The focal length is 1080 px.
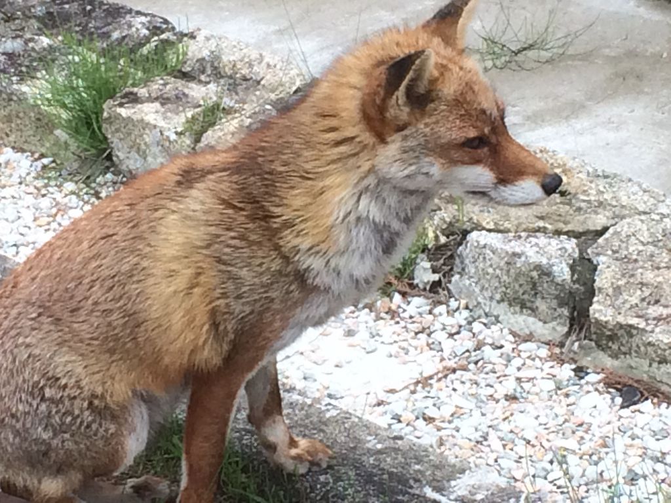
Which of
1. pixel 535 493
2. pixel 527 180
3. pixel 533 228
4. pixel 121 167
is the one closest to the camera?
pixel 527 180

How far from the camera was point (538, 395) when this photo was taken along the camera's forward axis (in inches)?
167

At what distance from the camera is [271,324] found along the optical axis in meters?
2.93

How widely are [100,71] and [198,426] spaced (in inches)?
127

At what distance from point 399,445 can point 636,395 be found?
114 centimetres

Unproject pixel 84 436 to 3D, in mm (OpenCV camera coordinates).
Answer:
(-687, 507, 2971)

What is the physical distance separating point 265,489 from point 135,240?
3.04 ft

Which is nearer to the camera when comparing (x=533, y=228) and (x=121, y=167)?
(x=533, y=228)

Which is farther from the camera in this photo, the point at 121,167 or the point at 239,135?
the point at 121,167

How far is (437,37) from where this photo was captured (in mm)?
3043

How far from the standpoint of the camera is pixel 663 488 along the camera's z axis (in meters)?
3.32

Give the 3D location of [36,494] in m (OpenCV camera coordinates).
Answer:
(-0.85, 0.69, 3.09)

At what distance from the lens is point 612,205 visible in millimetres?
4781

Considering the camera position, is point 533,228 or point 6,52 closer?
point 533,228

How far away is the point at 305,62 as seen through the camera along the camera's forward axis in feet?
21.2

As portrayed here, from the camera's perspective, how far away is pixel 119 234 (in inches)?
119

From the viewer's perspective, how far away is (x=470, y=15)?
3145 mm

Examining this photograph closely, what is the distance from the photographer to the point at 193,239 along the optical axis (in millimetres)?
2986

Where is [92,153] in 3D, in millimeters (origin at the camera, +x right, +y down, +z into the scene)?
(-1301, -524, 5797)

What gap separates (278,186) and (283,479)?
3.31 ft

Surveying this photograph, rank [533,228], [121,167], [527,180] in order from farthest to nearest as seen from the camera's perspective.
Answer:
[121,167] → [533,228] → [527,180]

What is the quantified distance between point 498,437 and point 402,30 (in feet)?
5.46

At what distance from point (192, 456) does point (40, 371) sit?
0.48 metres
